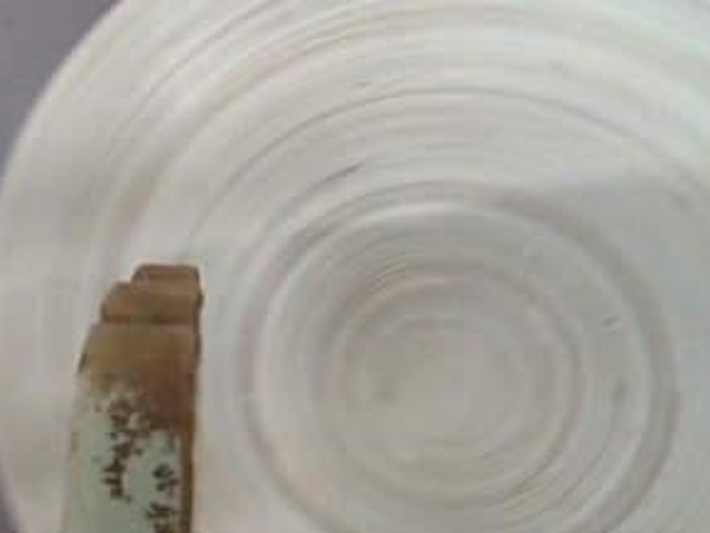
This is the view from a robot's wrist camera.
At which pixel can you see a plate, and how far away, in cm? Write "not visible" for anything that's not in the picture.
(679, 165), 27.1cm
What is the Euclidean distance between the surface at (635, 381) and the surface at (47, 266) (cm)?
18.3cm or so.
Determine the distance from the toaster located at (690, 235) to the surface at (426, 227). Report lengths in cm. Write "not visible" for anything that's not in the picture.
not visible
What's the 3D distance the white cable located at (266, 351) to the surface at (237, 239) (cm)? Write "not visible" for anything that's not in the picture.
not visible
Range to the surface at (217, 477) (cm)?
It's 32.4cm away.
